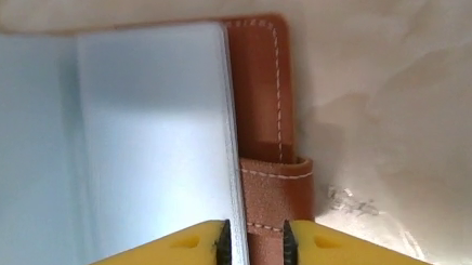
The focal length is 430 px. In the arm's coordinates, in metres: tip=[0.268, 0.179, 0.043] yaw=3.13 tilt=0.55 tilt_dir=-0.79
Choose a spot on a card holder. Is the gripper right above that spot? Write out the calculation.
Card holder: pixel (262, 87)
Where the gripper would land: (293, 205)
Error right in the picture ≈ -0.009 m
Error up in the picture ≈ 0.032 m
Picture right, in the arm's axes = (cos(yaw), sin(yaw)) = (cos(3.13), sin(3.13)) = (-1.000, 0.012)
Picture up, in the arm's axes = (-sin(yaw), cos(yaw)) = (-0.012, -1.000)
Move = error right × picture right + error up × picture up = -0.009 × (-1.000, 0.012) + 0.032 × (-0.012, -1.000) = (0.009, -0.032) m
Goal = tip + move = (0.268, 0.179) + (0.009, -0.032) = (0.277, 0.147) m
Distance to move = √(0.009² + (-0.032)²) = 0.033 m
Lined up (within 0.02 m)? 0.033 ≥ 0.02, so no
